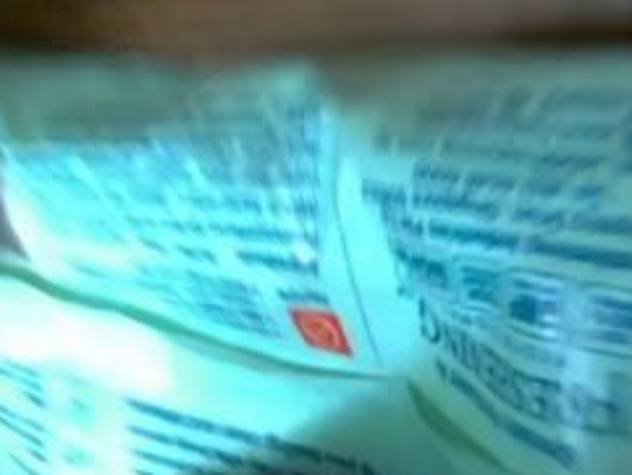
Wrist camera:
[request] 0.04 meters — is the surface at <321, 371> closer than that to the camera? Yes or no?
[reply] no
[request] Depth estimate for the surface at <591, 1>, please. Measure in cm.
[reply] Estimated at 8.1 centimeters.
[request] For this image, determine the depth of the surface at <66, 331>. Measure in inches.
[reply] It's 4.0 inches away.
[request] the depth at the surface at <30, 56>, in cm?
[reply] Its depth is about 11.8 centimeters.
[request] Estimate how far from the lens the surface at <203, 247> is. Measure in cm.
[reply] Its depth is about 8.5 centimeters.
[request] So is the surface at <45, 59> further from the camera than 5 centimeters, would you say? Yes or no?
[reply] yes
